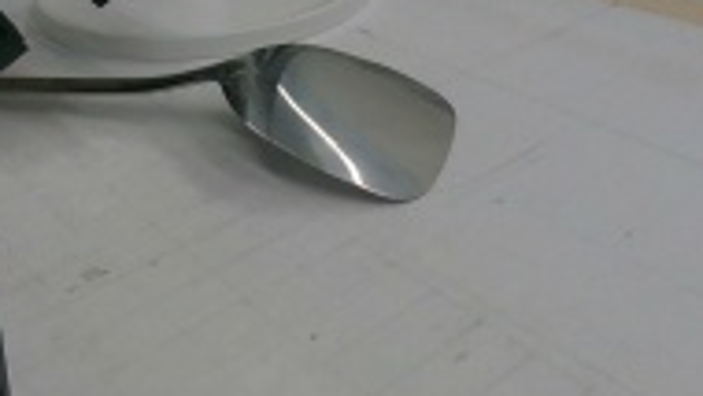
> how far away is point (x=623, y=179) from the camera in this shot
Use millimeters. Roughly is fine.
Roughly 309mm.
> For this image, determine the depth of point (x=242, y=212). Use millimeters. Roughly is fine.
Roughly 299mm.
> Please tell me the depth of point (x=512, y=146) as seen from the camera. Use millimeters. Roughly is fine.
Roughly 334mm.
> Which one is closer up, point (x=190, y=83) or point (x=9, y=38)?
Point (x=9, y=38).
